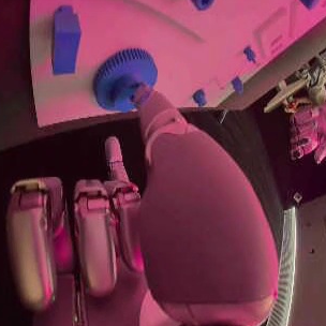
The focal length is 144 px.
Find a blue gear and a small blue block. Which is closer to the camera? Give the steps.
Blue gear: pixel (124, 79), depth ≈ 10.6 cm
Small blue block: pixel (66, 38), depth ≈ 4.6 cm
Depths: 4.6 < 10.6
Closer to the camera: small blue block
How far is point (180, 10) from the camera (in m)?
0.072
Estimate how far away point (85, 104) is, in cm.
12.8
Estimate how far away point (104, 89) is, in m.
0.109
